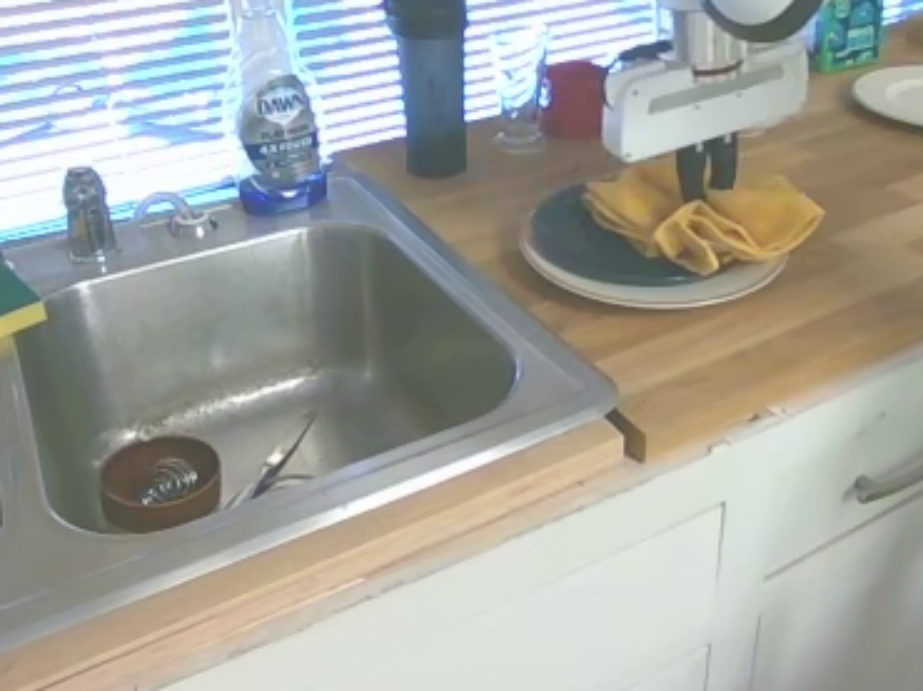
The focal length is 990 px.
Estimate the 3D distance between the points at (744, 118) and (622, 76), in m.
0.132
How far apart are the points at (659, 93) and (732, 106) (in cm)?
7.8
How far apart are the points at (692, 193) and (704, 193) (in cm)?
1.5
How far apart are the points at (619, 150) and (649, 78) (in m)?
0.067
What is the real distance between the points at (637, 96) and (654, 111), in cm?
2.5
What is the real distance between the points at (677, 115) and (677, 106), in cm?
0.9
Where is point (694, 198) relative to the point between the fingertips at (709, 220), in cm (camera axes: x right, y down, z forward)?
-1.8, -2.1, -1.7
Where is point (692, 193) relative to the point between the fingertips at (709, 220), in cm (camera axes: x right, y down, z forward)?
-2.0, -2.6, -1.7
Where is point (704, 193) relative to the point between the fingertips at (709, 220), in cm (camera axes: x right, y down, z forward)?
-1.1, -2.6, -2.9
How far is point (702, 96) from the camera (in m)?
0.866
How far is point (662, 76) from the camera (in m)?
0.841
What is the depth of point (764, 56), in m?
0.862
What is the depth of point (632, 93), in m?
0.835
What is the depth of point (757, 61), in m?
0.871
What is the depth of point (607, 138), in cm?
86.9
